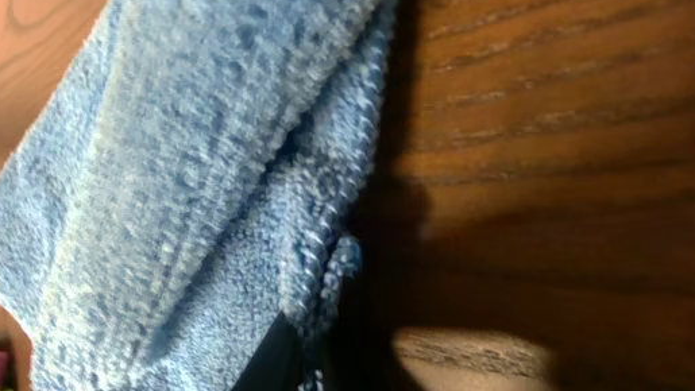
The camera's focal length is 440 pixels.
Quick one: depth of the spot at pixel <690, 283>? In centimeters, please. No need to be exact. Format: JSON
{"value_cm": 6}

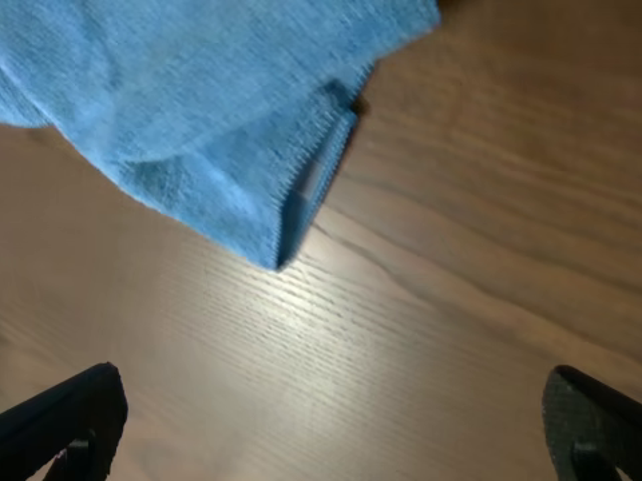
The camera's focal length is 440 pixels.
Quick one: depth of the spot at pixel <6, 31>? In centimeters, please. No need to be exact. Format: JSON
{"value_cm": 24}

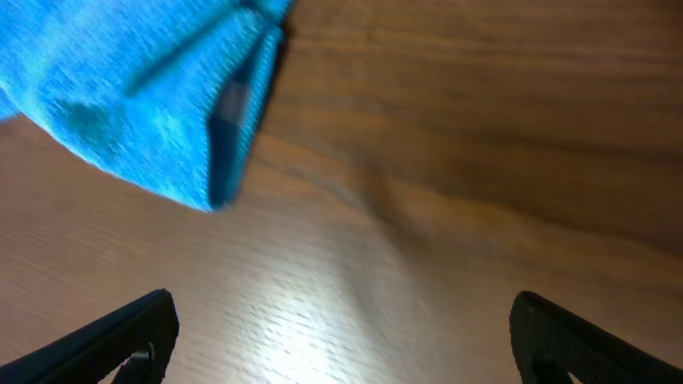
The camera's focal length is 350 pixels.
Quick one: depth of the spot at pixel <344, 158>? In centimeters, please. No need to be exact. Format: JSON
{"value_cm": 16}

